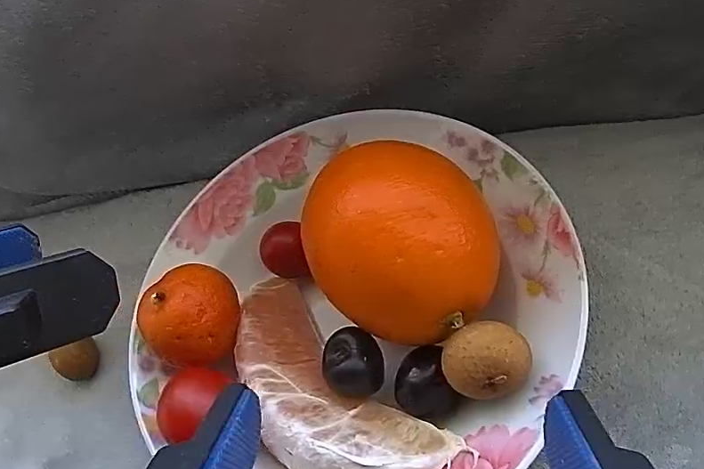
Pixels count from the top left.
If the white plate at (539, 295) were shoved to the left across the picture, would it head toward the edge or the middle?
the middle
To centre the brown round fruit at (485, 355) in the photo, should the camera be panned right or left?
right
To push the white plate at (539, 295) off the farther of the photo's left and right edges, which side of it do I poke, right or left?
right
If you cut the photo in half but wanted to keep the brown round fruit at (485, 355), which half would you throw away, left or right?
left
